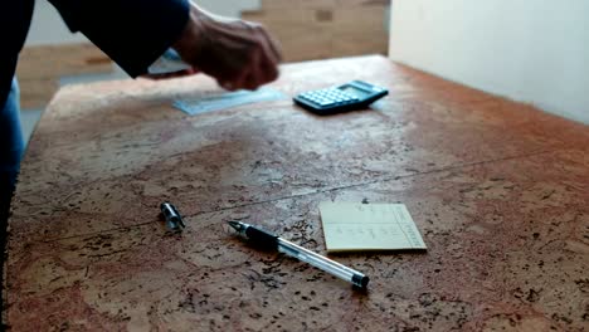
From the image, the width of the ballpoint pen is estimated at 0.4 in.
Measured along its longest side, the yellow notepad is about 3.4 in.
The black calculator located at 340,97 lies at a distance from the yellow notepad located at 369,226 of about 13.6 in.
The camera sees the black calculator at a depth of 41.6 in.
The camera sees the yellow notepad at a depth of 29.2 in.
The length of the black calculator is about 4.6 in.
